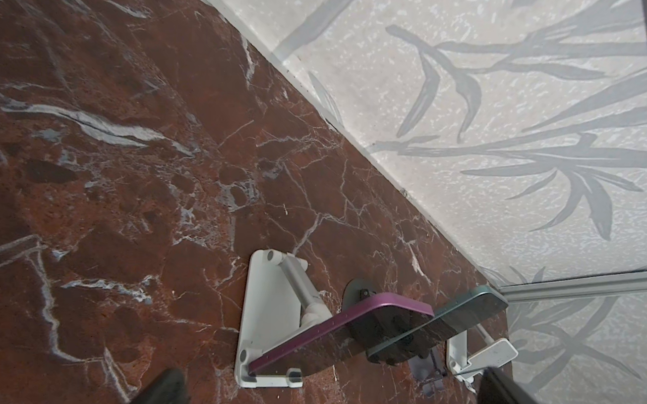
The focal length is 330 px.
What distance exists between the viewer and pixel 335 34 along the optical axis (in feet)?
1.352

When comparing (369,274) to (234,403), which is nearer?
(234,403)

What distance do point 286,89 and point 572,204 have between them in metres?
0.537

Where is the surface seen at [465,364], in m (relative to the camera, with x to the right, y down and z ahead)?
(0.229, 0.243, 0.532)

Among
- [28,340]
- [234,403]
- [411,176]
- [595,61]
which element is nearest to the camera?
[28,340]

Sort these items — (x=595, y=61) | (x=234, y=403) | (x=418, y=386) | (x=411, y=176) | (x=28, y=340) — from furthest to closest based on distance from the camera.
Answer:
(x=411, y=176), (x=418, y=386), (x=595, y=61), (x=234, y=403), (x=28, y=340)

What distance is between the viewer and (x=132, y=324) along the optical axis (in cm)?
24.0

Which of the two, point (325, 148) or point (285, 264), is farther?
point (325, 148)

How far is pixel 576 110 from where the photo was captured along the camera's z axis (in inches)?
17.20

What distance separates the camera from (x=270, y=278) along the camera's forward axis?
12.74 inches

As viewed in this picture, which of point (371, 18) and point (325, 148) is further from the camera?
point (325, 148)

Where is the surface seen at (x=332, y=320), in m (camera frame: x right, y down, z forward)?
(0.007, 0.074, 0.225)

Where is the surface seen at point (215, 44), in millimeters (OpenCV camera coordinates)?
(-114, -157, 356)

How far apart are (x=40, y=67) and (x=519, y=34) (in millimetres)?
453

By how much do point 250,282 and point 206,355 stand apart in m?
0.065

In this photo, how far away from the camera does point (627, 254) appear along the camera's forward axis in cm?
67.3

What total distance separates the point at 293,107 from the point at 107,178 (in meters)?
0.232

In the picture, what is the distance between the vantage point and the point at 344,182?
461mm

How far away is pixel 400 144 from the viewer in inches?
21.30

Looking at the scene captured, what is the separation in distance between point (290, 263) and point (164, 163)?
0.136m

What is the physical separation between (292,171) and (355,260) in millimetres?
139

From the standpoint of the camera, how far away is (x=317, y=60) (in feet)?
1.458

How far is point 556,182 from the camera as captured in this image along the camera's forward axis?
1.807ft
